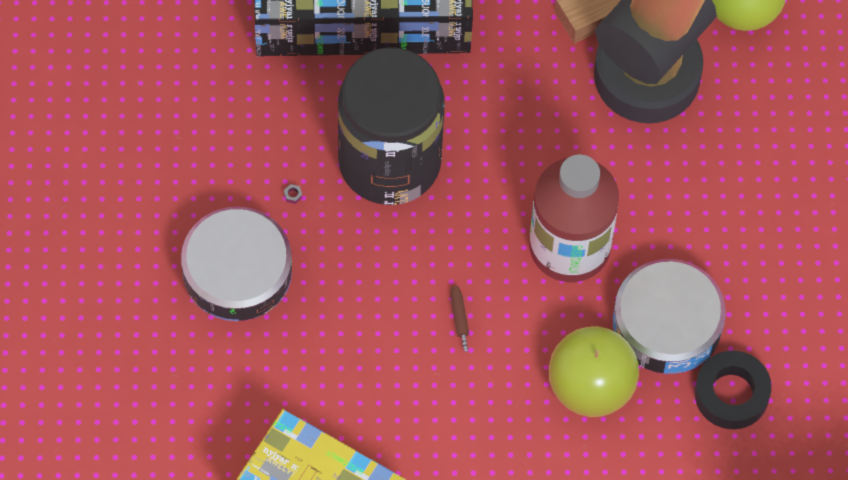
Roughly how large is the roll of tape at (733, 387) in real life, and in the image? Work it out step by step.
Physical size ≈ 6.1 cm
Endpoints: (723, 427), (742, 352)
Size in pixels = √((742 − 723)² + (427 − 352)²) = 77 px
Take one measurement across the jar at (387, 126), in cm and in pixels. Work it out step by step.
Physical size ≈ 8.0 cm
Endpoints: (338, 126), (443, 126)
Size in pixels = 443 − 338 = 105 px
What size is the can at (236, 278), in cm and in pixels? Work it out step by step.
Physical size ≈ 8.8 cm
Endpoints: (236, 207), (236, 320)
Size in pixels = 320 − 207 = 113 px
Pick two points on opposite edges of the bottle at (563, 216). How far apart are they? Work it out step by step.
Physical size ≈ 6.3 cm
Endpoints: (532, 212), (614, 223)
Size in pixels = √((614 − 532)² + (223 − 212)²) = 83 px
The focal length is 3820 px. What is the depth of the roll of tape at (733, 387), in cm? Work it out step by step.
Depth = focal length × physical size ÷ size in pixels = 3820 × 6.1 ÷ 77 = 302.6 cm
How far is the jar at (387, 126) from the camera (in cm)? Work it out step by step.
Depth = focal length × physical size ÷ size in pixels = 3820 × 8.0 ÷ 105 = 291.0 cm
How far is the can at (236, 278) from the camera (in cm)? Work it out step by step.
Depth = focal length × physical size ÷ size in pixels = 3820 × 8.8 ÷ 113 = 297.5 cm
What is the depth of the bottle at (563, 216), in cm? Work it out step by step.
Depth = focal length × physical size ÷ size in pixels = 3820 × 6.3 ÷ 83 = 290.0 cm
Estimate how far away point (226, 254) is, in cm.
293.6
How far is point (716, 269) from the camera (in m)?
2.977
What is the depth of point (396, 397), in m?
2.930
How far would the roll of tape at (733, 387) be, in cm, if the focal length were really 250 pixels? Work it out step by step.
Depth = focal length × physical size ÷ size in pixels = 250 × 6.1 ÷ 77 = 19.8 cm
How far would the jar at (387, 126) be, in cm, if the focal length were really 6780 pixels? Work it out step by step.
Depth = focal length × physical size ÷ size in pixels = 6780 × 8.0 ÷ 105 = 516.6 cm
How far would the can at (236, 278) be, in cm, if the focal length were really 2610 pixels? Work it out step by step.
Depth = focal length × physical size ÷ size in pixels = 2610 × 8.8 ÷ 113 = 203.3 cm
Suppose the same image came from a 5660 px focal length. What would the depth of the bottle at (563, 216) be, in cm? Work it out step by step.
Depth = focal length × physical size ÷ size in pixels = 5660 × 6.3 ÷ 83 = 429.6 cm
